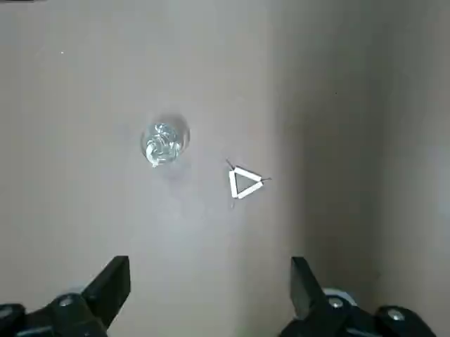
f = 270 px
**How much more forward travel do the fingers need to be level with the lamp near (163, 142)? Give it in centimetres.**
36.4 centimetres

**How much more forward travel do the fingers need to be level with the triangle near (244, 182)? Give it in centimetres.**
40.6 centimetres

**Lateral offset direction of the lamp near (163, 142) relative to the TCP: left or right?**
left

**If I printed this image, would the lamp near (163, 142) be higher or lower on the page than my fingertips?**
higher

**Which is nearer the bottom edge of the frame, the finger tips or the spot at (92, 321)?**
the spot at (92, 321)

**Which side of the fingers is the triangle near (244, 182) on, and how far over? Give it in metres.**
0.038 metres to the right

